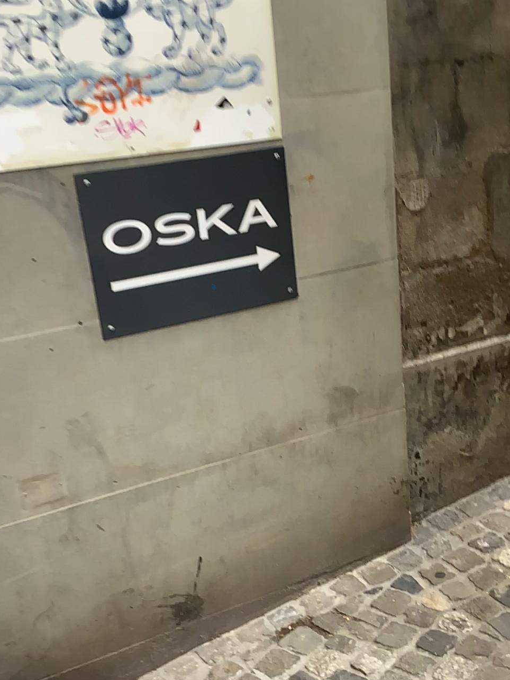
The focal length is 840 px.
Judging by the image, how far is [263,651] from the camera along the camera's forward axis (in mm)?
2309

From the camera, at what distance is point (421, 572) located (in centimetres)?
252

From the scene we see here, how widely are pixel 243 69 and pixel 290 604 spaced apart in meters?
1.51

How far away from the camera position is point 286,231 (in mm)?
2283

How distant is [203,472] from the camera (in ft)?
7.59

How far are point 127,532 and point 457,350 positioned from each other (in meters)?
1.21

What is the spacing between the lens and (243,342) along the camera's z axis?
2290mm

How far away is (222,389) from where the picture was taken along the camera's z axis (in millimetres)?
2293

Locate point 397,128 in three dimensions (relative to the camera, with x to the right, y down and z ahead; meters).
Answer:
(0.42, -0.62, 2.50)

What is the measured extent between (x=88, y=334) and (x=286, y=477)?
741 millimetres

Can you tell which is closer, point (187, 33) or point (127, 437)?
point (187, 33)

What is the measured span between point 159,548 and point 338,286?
0.88 meters

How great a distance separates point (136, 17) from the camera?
1983mm

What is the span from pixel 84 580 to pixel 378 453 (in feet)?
3.14

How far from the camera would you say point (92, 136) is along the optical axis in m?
1.99

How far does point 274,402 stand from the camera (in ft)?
7.78

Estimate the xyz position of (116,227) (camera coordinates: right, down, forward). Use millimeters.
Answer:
(-336, -272, 2064)

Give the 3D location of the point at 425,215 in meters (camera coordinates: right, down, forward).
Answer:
(0.52, -0.38, 2.60)

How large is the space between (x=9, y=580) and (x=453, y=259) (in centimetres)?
162
